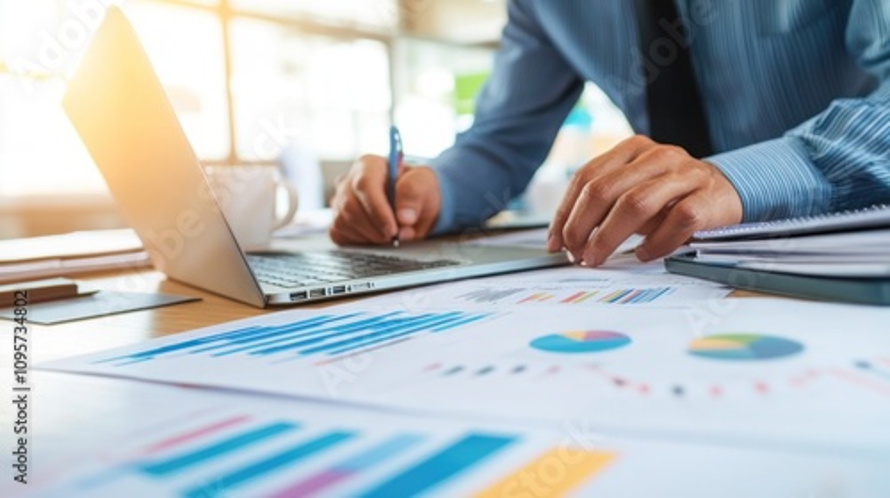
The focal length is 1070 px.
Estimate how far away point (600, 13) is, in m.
1.171
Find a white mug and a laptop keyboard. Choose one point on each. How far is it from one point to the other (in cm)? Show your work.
White mug: at (253, 201), depth ~ 94.4 cm
Laptop keyboard: at (331, 267), depth ~ 79.2 cm
Offset in the image plane ~ 10.1 cm
Depth offset = 94.4 - 79.2 = 15.2 cm
Straight-line distance = sqrt(offset in the image plane**2 + depth offset**2) = sqrt(10.1**2 + 15.2**2) = 18.2 cm
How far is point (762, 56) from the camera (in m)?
1.043
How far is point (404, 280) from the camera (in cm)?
73.1
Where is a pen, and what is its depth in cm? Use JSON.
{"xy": [394, 175], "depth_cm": 97.1}
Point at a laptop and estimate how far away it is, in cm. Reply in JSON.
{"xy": [198, 217], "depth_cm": 69.7}
